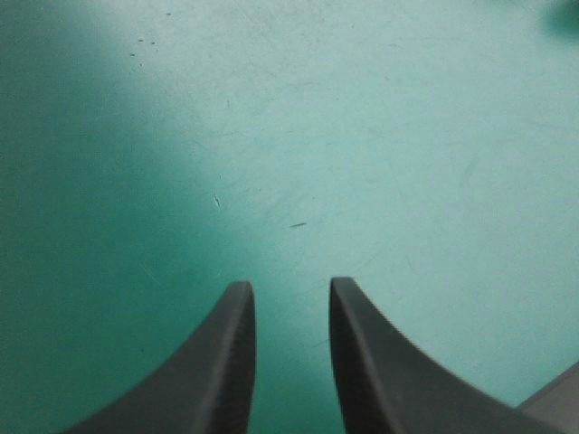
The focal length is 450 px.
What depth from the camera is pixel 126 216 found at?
26.4 centimetres

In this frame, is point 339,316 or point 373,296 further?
point 373,296

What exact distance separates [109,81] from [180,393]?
0.28 meters

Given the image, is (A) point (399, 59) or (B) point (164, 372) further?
(A) point (399, 59)

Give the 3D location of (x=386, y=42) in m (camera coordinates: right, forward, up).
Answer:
(0.064, 0.288, 0.098)

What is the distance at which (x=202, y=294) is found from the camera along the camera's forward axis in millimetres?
237

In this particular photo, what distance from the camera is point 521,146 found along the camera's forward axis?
24.4 centimetres

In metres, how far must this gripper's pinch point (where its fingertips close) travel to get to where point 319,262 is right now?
0.12

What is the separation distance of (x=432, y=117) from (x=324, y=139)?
6.3 centimetres

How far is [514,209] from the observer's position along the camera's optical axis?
0.23 metres

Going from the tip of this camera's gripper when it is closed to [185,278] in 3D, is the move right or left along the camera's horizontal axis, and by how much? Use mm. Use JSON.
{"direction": "left", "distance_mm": 56}

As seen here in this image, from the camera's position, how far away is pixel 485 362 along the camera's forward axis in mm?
203

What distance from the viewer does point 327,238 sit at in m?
0.24

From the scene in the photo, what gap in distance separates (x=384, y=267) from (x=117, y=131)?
7.42 inches

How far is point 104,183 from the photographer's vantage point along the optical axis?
0.28 metres

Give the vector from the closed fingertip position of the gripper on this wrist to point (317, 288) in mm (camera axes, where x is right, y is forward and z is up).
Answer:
(14, 109, -17)

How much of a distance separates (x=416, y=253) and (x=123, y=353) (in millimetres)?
158

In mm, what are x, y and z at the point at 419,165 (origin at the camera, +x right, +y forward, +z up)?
(74, 249, 17)

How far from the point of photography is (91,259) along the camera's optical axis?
0.838 feet

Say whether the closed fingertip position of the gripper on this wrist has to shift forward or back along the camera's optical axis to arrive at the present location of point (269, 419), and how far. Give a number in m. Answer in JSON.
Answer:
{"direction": "forward", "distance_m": 0.087}

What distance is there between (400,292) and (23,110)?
27.4cm

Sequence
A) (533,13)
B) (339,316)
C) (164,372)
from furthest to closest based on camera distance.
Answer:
(533,13) > (339,316) > (164,372)

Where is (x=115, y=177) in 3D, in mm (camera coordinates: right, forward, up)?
(-105, 277, 11)

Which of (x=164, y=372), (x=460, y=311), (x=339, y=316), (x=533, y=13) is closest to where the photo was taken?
(x=164, y=372)

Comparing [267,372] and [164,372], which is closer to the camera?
[164,372]

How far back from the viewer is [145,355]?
228 mm

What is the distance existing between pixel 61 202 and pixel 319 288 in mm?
167
